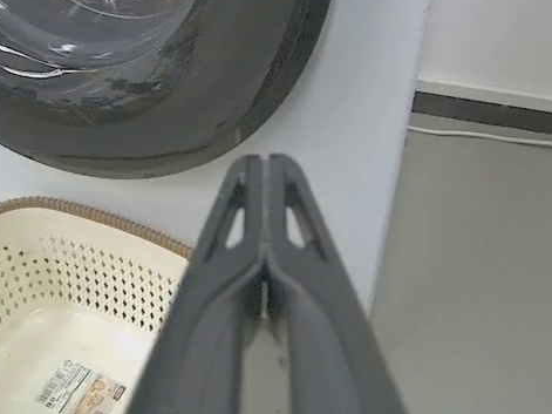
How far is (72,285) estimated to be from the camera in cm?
70.1

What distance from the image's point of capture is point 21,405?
0.622 meters

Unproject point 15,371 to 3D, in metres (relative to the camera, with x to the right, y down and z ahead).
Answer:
(-0.290, 0.182, 0.651)

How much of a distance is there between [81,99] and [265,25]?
0.656 ft

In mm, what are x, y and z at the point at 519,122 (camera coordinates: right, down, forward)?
(432, -151, 1028)

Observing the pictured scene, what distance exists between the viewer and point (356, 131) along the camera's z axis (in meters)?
0.480

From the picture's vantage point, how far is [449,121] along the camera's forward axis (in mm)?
1049

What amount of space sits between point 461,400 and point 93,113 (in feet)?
1.609

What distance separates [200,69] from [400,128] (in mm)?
166

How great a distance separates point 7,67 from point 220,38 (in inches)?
9.19

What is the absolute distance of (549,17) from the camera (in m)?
0.908

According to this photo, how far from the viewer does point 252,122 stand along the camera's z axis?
450mm

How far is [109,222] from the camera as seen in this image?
2.054 feet

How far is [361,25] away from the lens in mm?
417

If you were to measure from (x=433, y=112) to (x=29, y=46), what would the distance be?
2.445 feet

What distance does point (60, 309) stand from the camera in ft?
2.330

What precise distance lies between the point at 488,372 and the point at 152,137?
1.527 feet

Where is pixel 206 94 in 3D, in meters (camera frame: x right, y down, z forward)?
(-0.055, -0.090, 0.452)
